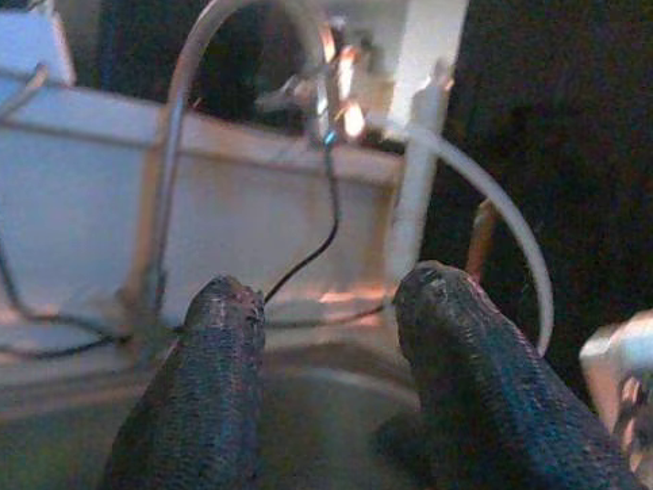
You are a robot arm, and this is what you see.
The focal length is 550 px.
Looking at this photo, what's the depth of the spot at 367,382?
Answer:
It's roughly 59.3 cm from the lens.
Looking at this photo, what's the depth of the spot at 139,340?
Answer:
It's roughly 48.6 cm from the lens.
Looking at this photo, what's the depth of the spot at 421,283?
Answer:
It's roughly 9.5 cm from the lens.
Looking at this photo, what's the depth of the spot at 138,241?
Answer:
It's roughly 52.3 cm from the lens.
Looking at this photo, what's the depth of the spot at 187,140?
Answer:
It's roughly 52.0 cm from the lens.
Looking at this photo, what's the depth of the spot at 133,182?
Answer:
It's roughly 50.9 cm from the lens.
